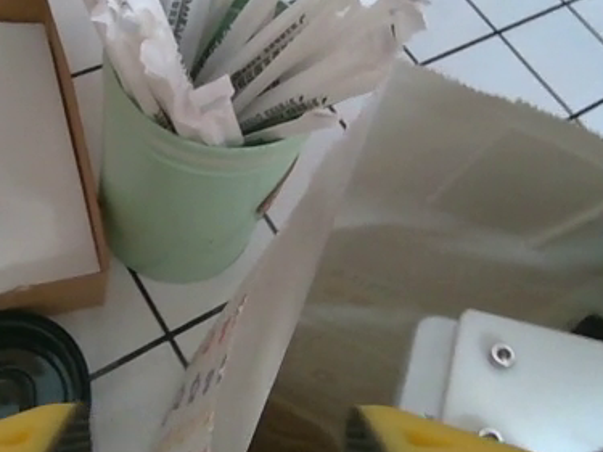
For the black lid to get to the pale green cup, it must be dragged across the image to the right.
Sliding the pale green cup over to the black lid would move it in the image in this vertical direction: down.
